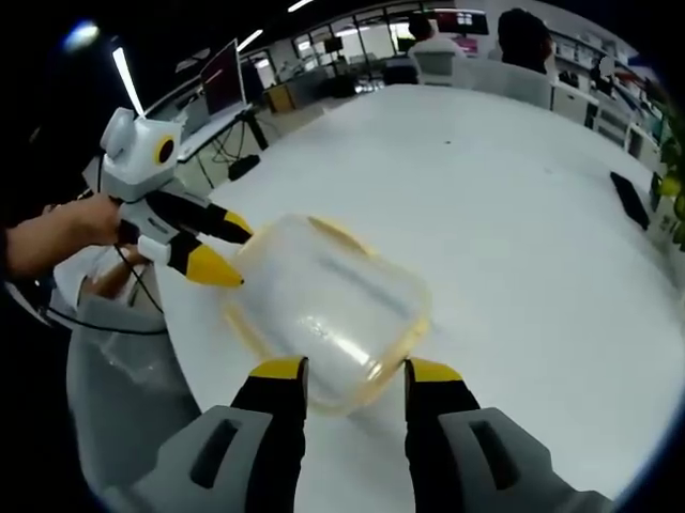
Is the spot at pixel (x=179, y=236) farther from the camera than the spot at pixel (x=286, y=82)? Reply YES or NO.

NO

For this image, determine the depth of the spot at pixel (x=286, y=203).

36.6 cm

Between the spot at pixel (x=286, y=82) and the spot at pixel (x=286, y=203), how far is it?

484.3 cm

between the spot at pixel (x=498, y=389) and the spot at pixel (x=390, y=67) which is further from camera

The spot at pixel (x=390, y=67)

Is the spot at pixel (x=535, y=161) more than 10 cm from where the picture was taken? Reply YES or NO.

YES

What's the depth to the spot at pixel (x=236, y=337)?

23.4 cm

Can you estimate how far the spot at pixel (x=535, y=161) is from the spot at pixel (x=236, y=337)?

56.0 cm

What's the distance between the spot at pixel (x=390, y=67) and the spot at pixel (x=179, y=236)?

489.2 cm

